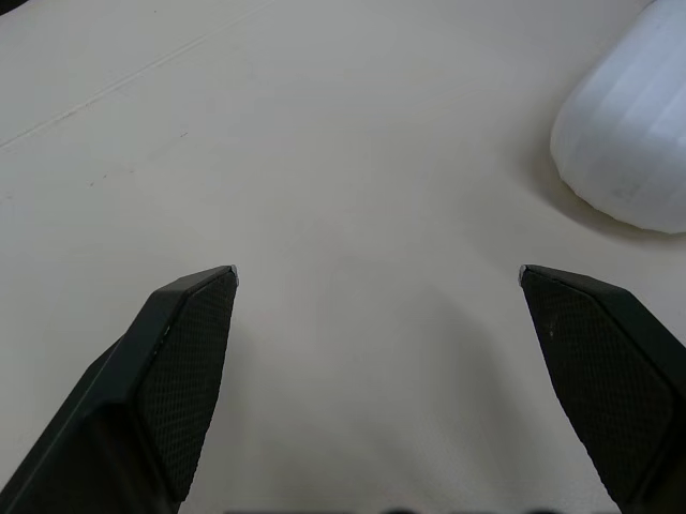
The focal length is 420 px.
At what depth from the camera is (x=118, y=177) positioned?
0.526 feet

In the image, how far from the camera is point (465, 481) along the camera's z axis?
0.098m

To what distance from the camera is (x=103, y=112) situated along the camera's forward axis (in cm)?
18.3

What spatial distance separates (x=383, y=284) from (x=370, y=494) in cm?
5.6

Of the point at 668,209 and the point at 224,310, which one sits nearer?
the point at 224,310

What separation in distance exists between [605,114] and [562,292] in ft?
0.241

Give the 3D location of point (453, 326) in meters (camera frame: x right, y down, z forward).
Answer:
(0.030, 0.020, 0.118)

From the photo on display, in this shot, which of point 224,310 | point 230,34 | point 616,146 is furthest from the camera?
point 230,34

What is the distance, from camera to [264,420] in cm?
10.5

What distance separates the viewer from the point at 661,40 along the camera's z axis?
0.135m

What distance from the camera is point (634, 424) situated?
0.063 m

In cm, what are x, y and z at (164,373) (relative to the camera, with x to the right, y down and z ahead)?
(-2.7, 1.8, 6.4)

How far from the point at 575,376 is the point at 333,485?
2.33 inches

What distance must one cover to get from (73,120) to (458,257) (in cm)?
17.2

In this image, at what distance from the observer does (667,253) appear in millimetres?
127

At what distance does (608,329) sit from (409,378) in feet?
0.177

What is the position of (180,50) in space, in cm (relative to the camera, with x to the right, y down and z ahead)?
(-8.0, -10.0, 20.4)

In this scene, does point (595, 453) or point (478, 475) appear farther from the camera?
point (478, 475)

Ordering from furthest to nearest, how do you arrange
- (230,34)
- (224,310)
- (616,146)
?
(230,34) > (616,146) > (224,310)

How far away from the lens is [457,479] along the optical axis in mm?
98

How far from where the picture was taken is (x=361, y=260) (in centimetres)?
13.1

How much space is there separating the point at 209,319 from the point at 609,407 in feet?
0.238

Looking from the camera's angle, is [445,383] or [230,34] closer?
[445,383]
